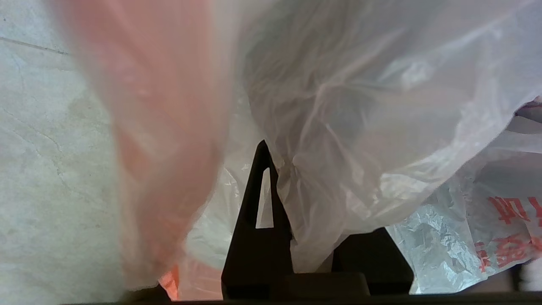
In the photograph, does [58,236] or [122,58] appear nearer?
[122,58]

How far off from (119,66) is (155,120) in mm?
60

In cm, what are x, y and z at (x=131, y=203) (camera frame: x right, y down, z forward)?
(-19.0, 6.3, 37.3)

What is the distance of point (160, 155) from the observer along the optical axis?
0.314 metres

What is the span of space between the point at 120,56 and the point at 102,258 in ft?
1.110

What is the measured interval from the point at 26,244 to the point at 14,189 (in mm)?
102

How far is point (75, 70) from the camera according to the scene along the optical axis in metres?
0.276

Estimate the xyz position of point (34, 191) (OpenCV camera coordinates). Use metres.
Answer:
(-0.295, 0.043, 0.340)

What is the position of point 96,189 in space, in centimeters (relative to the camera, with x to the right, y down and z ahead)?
(-23.2, 4.4, 36.3)

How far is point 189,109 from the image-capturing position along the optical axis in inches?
10.73

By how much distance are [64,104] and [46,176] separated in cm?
10.4

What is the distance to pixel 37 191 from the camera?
1.121 feet

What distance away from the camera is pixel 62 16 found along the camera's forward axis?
250 millimetres

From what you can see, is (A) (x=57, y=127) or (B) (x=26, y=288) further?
(B) (x=26, y=288)

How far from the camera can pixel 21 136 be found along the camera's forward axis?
299mm

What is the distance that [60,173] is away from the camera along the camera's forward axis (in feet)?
1.102

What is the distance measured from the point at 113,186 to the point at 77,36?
19.0 centimetres

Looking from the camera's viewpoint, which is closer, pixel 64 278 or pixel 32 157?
pixel 32 157

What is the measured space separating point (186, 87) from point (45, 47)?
0.459 ft

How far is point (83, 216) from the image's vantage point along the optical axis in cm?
38.1

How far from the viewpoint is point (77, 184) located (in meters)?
0.350
